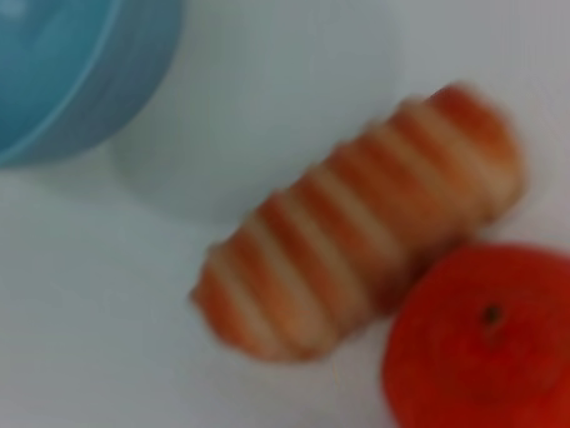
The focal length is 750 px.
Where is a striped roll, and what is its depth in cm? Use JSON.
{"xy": [263, 289], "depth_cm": 29.4}
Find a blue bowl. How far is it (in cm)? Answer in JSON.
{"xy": [21, 36], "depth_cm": 39.6}
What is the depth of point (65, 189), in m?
0.422
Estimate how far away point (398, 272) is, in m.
0.294
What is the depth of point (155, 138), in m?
0.416
